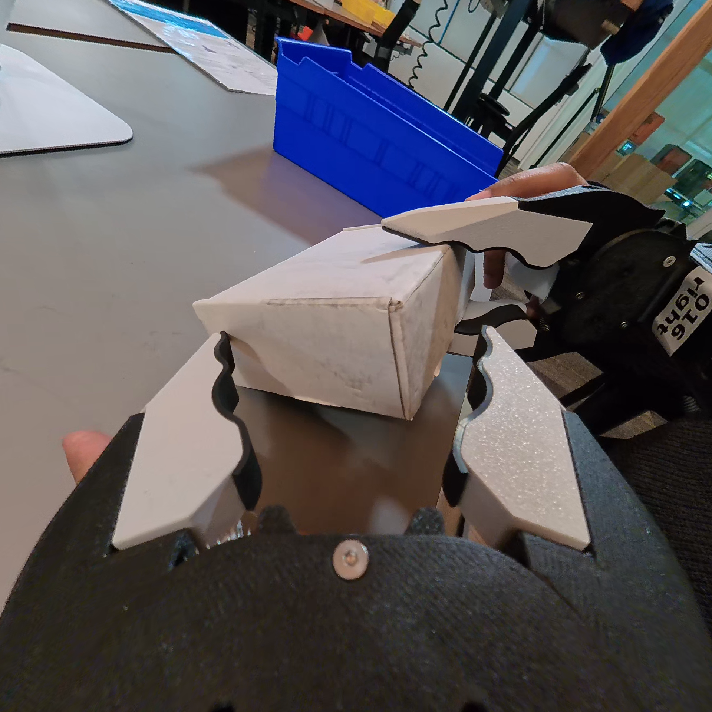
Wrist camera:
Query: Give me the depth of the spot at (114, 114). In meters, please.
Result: Approximately 0.295 meters
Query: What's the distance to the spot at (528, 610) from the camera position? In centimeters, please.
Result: Approximately 4.5 centimeters
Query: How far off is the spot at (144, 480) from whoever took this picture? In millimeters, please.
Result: Approximately 66 millimeters
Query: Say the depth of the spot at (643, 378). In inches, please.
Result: Approximately 13.3 inches
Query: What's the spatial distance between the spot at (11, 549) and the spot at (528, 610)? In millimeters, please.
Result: Approximately 166 millimeters
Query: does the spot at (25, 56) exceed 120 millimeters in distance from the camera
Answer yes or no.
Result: Yes
